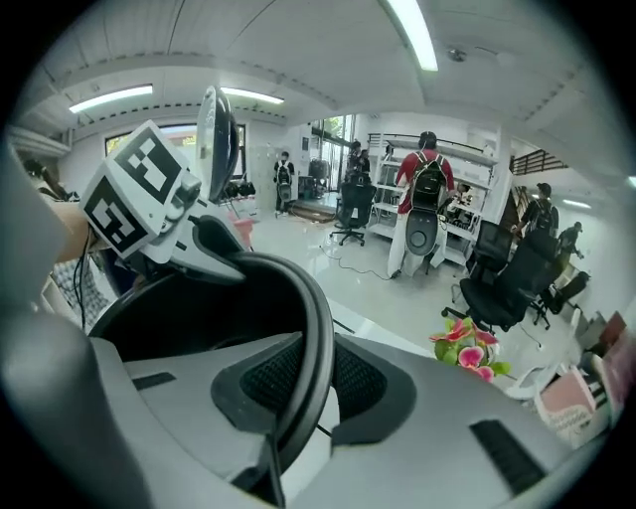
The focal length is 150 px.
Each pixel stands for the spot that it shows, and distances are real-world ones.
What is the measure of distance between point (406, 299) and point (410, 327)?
0.370 metres

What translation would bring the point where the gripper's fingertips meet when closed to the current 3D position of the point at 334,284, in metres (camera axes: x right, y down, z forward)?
(0.180, 0.233, 1.562)

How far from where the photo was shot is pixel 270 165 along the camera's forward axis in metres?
3.656

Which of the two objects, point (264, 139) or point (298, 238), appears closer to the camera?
point (298, 238)

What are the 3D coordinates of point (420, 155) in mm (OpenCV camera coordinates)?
(973, -994, 1099)

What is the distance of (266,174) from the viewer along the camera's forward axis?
145.73 inches

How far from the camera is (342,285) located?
1.658 m

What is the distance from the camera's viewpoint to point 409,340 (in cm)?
107.9

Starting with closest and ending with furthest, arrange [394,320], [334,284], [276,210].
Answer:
[394,320] < [334,284] < [276,210]

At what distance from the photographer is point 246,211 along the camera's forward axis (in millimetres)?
3288

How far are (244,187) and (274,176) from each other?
4.524 ft

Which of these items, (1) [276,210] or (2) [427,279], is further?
(1) [276,210]

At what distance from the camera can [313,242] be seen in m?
2.555

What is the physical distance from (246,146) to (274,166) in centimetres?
94.2

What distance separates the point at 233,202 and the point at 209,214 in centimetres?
355.5

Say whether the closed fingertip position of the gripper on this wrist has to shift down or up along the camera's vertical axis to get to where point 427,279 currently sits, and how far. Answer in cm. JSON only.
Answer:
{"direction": "down", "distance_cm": 22.6}

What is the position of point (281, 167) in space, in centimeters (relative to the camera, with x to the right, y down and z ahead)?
(-101.5, -250.5, 364.2)

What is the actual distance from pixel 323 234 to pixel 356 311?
183.0 cm

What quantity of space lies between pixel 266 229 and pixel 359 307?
2448 mm

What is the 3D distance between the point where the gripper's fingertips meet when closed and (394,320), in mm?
1457

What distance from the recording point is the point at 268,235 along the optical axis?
2.741 meters

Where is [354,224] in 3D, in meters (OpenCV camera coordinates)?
(0.559, -0.560, 2.308)

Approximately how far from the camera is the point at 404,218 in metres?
1.443

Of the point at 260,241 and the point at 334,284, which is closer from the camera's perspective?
the point at 334,284

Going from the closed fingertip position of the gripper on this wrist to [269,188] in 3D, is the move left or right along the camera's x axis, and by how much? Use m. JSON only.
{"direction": "left", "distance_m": 1.398}

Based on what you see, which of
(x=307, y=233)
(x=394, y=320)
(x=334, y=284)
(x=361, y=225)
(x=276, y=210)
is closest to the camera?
(x=394, y=320)

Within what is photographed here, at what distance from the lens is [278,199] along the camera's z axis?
405.4 centimetres
